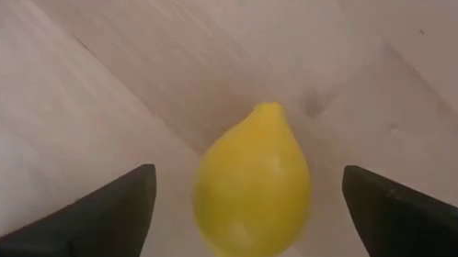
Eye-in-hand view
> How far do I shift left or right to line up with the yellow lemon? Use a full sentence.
Relative to the jaws, the side-to-side position of the yellow lemon is 0.3 centimeters to the left.
